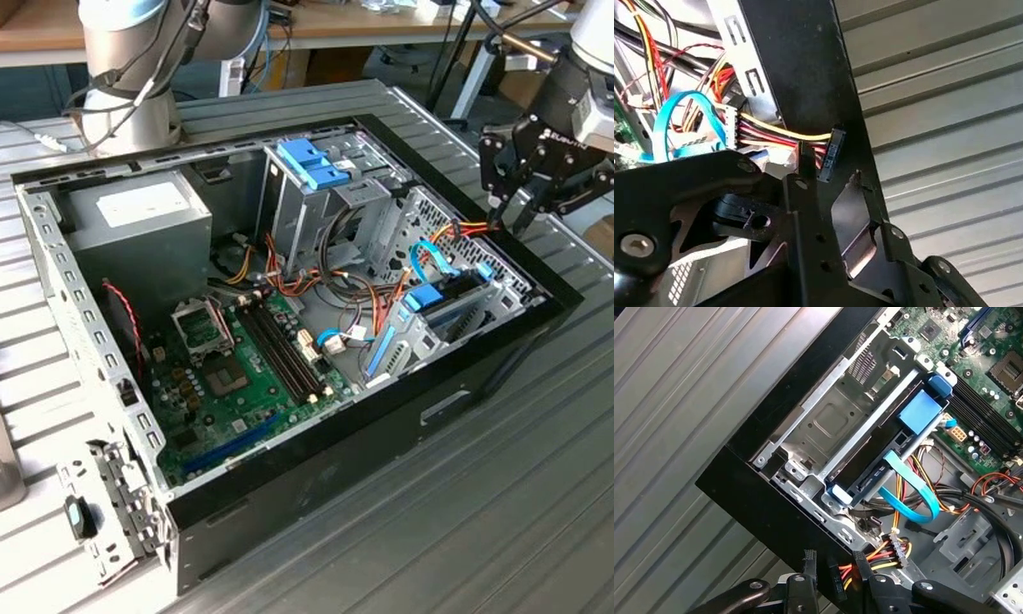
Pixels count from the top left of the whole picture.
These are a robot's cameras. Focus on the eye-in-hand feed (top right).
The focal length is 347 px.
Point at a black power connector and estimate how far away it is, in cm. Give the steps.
Location: (826, 157)
Edges: (823, 181), (840, 129)
Apparent size = sqrt((840 - 823)^2 + (181 - 129)^2) = 55 px
Physical size: about 2.4 cm
Depth = focal length * physical size / apparent size = 347 * 2.4 / 55 = 15.1 cm
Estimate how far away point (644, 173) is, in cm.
8.7
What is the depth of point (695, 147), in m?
0.268
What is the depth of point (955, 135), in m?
0.345
